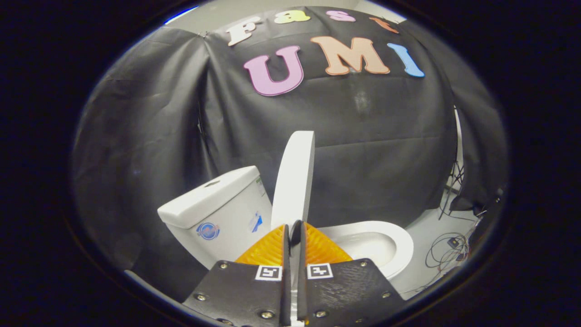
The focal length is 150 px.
- Is the surface at (332, 185) in excess of 33 centimetres from the lens?
- yep
- Is the surface at (291, 57) in excess of 30 centimetres from the lens?
- yep
- Is the surface at (231, 172) in excess of 120 centimetres from the lens?
- nope
- Is the surface at (367, 128) in excess of 30 centimetres from the lens?
- yep
- Is the surface at (254, 198) in excess of 80 centimetres from the lens?
- nope
- Is the surface at (247, 108) in excess of 100 centimetres from the lens?
- nope
- In this image, is the surface at (257, 66) over 100 centimetres away from the camera?
- nope
